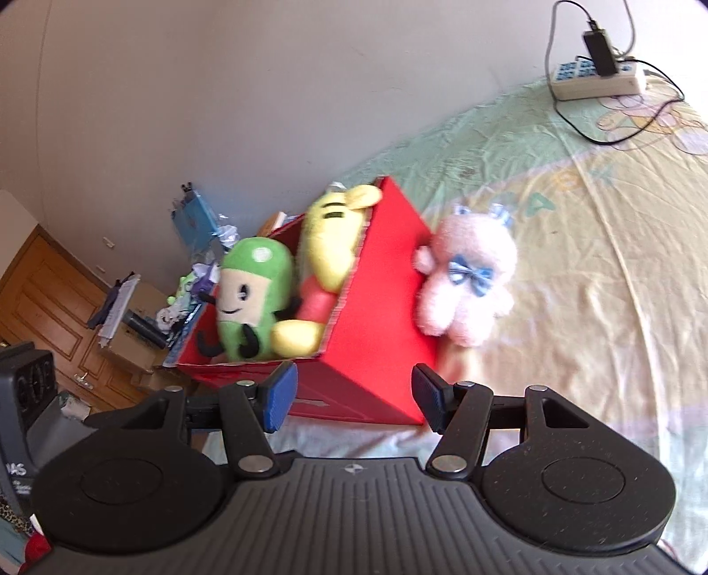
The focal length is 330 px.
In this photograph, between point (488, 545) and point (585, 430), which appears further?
point (585, 430)

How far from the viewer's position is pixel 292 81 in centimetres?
62.2

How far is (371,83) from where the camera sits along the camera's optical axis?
0.588 meters

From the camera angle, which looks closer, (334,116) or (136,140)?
(334,116)

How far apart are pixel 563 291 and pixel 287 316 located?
0.790 feet

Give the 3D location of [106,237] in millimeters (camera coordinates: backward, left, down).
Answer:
(-1446, 1399, -296)

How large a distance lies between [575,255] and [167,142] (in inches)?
42.24

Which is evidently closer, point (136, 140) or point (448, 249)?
point (448, 249)

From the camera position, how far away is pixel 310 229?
26.3 centimetres

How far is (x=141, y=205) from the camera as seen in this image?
1.128 meters

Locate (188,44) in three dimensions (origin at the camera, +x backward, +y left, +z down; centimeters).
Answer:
(-55.7, 41.0, -59.9)

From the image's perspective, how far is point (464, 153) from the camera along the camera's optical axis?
48.7 centimetres

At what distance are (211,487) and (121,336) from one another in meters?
1.391

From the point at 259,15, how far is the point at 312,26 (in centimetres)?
12.5

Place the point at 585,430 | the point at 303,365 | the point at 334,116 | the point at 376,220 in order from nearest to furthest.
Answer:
1. the point at 585,430
2. the point at 303,365
3. the point at 376,220
4. the point at 334,116

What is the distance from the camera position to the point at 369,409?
0.263 m

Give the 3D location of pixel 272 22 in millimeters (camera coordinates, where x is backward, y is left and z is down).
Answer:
(-504, 175, -559)

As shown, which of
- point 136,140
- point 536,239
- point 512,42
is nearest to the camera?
point 536,239

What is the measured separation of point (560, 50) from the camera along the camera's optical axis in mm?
399

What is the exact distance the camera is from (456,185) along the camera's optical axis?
1.478 feet

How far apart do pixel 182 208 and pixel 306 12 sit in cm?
78.9

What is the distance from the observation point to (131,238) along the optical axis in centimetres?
137.3

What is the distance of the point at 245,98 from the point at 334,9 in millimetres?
320
